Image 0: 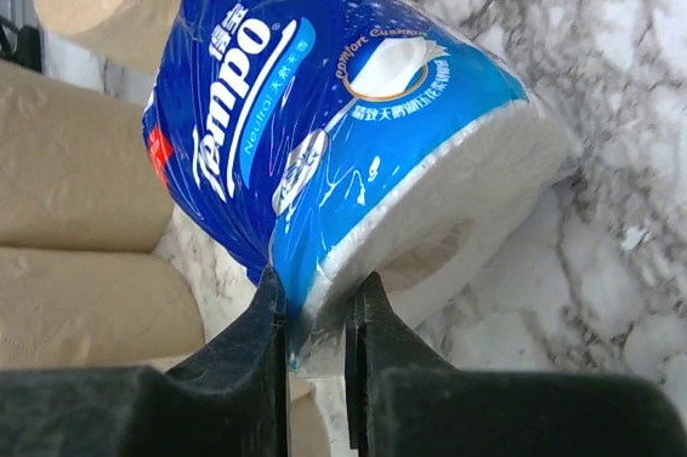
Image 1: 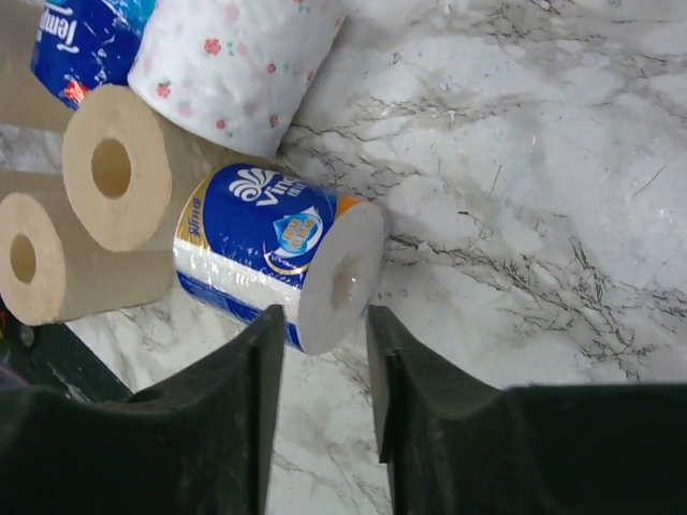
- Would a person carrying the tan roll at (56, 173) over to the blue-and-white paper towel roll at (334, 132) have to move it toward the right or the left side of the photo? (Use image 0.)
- right
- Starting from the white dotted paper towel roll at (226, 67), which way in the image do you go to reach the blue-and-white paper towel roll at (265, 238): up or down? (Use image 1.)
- down
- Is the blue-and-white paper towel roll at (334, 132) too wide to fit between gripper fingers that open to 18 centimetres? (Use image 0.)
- no
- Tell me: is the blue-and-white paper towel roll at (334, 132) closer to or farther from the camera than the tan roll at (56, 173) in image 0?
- closer
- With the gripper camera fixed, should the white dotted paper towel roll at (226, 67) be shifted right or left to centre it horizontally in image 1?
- right
